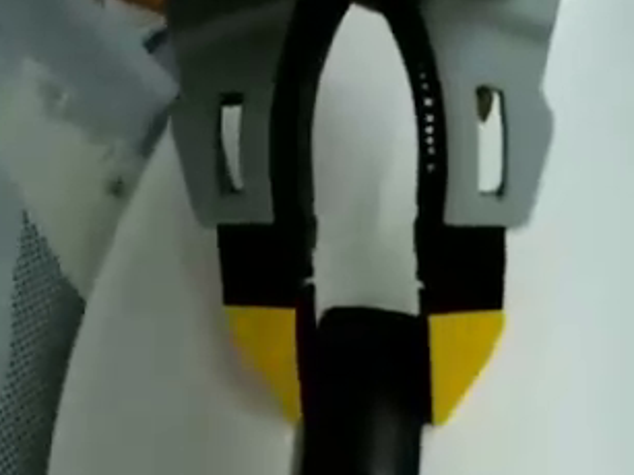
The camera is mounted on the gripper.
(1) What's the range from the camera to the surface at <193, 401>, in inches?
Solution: 6 in.
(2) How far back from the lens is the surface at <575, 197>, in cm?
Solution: 18 cm.
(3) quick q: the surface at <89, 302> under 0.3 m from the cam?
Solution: Yes.
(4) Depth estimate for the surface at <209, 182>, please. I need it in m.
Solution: 0.11 m.
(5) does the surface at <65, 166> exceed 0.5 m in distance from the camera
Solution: Yes.
